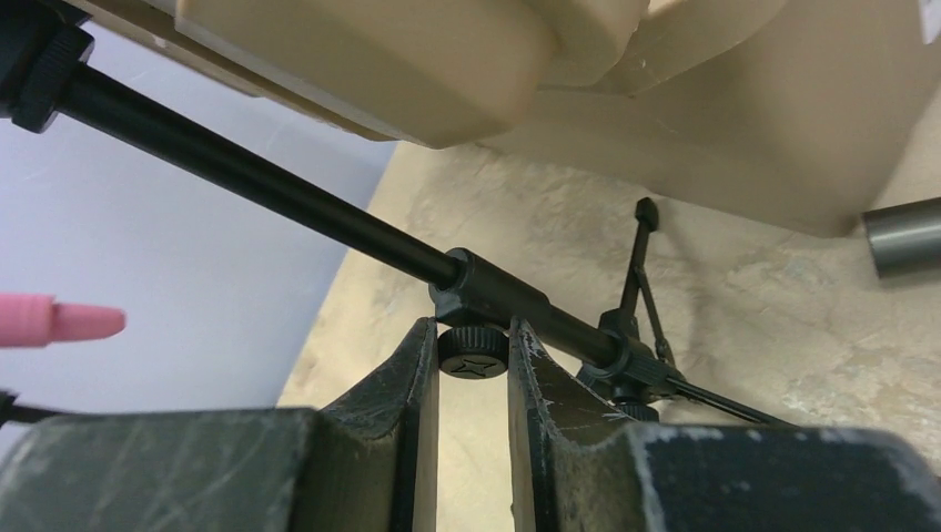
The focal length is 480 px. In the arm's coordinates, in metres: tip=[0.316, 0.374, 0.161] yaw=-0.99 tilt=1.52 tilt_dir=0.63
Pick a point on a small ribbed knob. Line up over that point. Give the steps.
Small ribbed knob: pixel (474, 353)
Spot straight below the gripper: (473, 357)
Offset right in the picture ≈ 0.010 m
Offset up in the picture ≈ -0.005 m
Picture right, in the arm's axes = (cos(yaw), sin(yaw)) = (cos(-0.99), sin(-0.99)) = (0.549, -0.836)
Picture up, in the arm's axes = (-sin(yaw), cos(yaw)) = (0.836, 0.549)
Move = offset right · picture right + offset up · picture up = 0.010 · (0.549, -0.836) + (-0.005) · (0.836, 0.549) = (0.001, -0.011) m
Goal = tip + move = (0.316, 0.374) + (0.001, -0.011) = (0.317, 0.363) m
Distance to move = √(0.001² + (-0.011)²) = 0.011 m
Lined up before the move (within 0.02 m)? 0.011 < 0.02, so yes
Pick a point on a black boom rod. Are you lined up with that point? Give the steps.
Black boom rod: pixel (277, 200)
Spot straight below the gripper: (473, 357)
Offset right in the picture ≈ -0.008 m
Offset up in the picture ≈ 0.024 m
Picture right, in the arm's axes = (cos(yaw), sin(yaw)) = (cos(-0.99), sin(-0.99)) = (0.549, -0.836)
Picture up, in the arm's axes = (-sin(yaw), cos(yaw)) = (0.836, 0.549)
Move = offset right · picture right + offset up · picture up = -0.008 · (0.549, -0.836) + 0.024 · (0.836, 0.549) = (0.016, 0.020) m
Goal = tip + move = (0.316, 0.374) + (0.016, 0.020) = (0.332, 0.394) m
Distance to move = √(0.016² + 0.020²) = 0.026 m
Lined up (within 0.02 m)? 0.026 ≥ 0.02, so no
